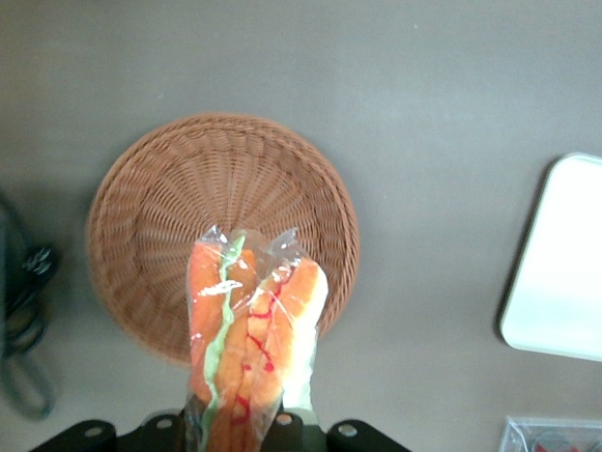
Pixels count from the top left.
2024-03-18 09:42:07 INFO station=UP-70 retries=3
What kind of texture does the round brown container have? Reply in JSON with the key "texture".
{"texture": "woven wicker"}
Straight-line distance, the point at (377, 290) to the brown wicker basket at (168, 216), in cm?
27.6
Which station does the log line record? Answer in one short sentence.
The log line records station UP-70.
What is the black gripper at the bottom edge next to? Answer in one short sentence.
The black gripper is next to the lower end of the bread-like food in clear plastic.
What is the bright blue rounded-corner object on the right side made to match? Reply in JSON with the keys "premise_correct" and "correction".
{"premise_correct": false, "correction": "The rounded-corner object on the right is white, not bright blue, and nothing shows it being made to match anything."}
Determine whether the point at (92, 361) or the point at (196, 354) is closer to the camera.
point at (196, 354)
closer to camera: the point at (221, 11) or the sandwich at (252, 340)?
sandwich at (252, 340)
Is the point at (578, 423) or is the brown wicker basket at (168, 216) the farther one from the camera?
point at (578, 423)
